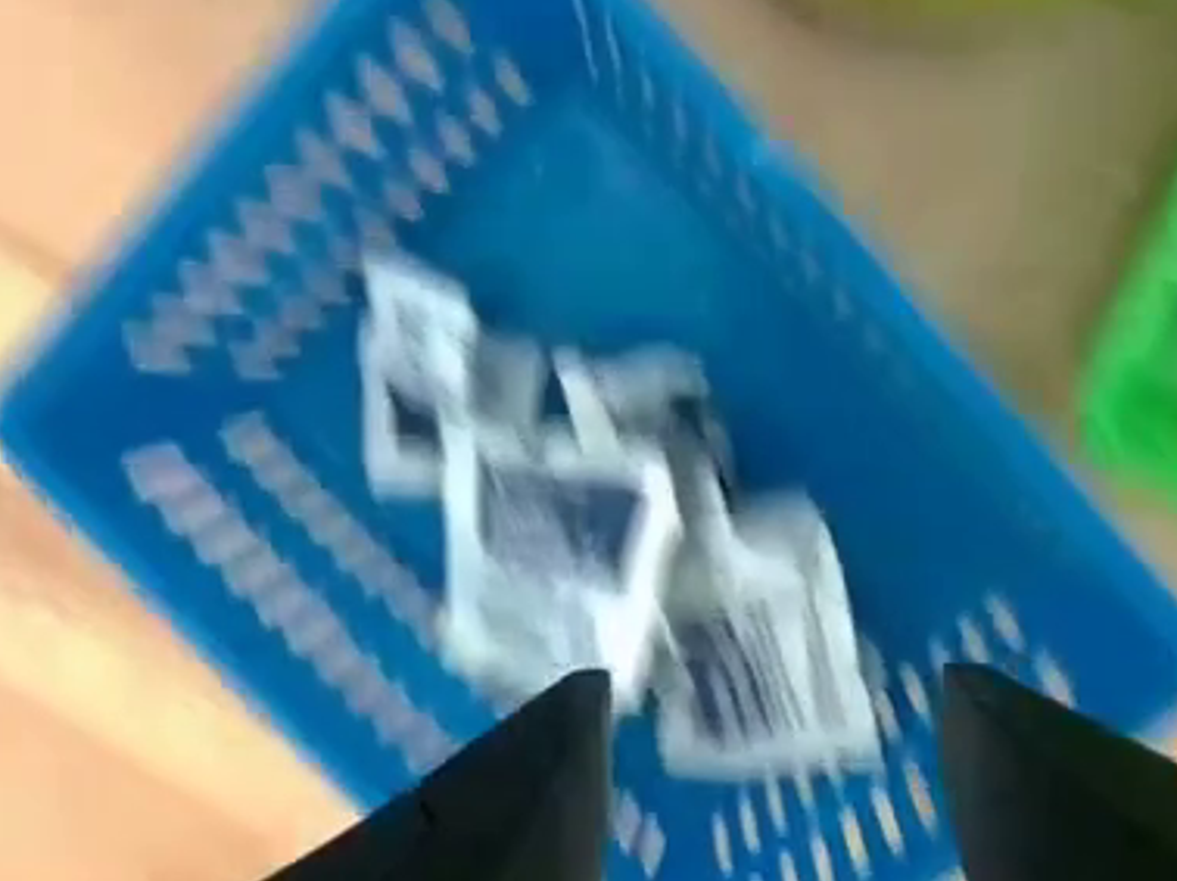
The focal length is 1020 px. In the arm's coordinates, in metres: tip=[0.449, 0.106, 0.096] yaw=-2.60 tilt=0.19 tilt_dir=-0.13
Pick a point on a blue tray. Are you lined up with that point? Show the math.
Blue tray: at (235, 309)
Where the gripper would land: (795, 537)
Offset right in the image ≈ -0.092 m
Offset up in the image ≈ 0.040 m
Image right, in the arm's axes = (cos(yaw), sin(yaw)) = (cos(-2.60), sin(-2.60)) = (-0.857, -0.516)
Image up, in the arm's axes = (-sin(yaw), cos(yaw)) = (0.516, -0.857)
Move = offset right * image right + offset up * image up = -0.092 * (-0.857, -0.516) + 0.040 * (0.516, -0.857) = (0.099, 0.013) m
Goal = tip + move = (0.449, 0.106) + (0.099, 0.013) = (0.548, 0.119) m
Length of the move = sqrt(0.099^2 + 0.013^2) = 0.100 m
Lined up (within 0.02 m)? 0.100 >= 0.02, so no
